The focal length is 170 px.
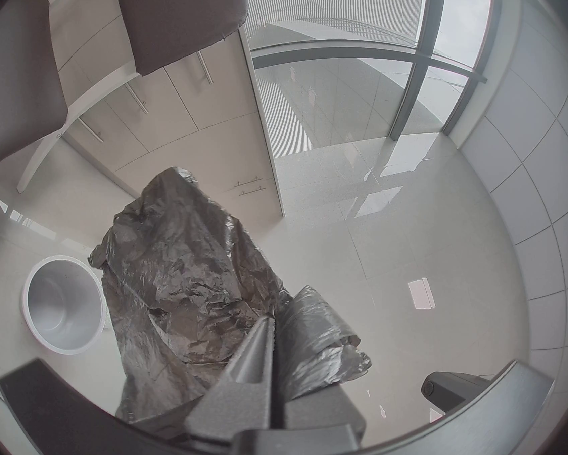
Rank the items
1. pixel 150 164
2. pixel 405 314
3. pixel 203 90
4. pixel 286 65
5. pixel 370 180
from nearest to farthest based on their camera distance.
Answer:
pixel 203 90 < pixel 150 164 < pixel 286 65 < pixel 405 314 < pixel 370 180

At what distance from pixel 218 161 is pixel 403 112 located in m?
1.624

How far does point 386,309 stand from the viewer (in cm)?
92.6

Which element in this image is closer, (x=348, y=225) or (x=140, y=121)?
(x=140, y=121)

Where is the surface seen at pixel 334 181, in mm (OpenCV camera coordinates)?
(404, -362, 1325)

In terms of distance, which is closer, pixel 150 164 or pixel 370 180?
pixel 150 164

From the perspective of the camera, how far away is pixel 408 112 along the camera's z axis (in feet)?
3.884

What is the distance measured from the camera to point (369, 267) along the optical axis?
1045mm

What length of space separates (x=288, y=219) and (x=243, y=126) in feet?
2.486

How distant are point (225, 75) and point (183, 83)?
12.5cm

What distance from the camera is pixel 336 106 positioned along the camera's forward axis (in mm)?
1094

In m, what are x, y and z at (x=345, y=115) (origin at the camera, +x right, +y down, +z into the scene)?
(0.498, -0.879, 1.187)

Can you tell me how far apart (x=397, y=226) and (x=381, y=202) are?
0.704ft

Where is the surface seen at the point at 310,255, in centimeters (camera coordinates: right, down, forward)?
(17.4, 18.2, 111.7)

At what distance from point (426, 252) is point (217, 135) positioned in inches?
56.46

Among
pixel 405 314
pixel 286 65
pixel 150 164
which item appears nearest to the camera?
pixel 150 164

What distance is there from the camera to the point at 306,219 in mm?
1221

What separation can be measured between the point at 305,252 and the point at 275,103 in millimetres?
983

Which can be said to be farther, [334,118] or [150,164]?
[334,118]

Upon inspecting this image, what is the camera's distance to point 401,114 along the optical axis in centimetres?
122.2

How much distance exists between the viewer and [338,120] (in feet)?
4.020

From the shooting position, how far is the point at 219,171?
725 millimetres

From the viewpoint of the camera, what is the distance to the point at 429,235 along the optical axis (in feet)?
3.523
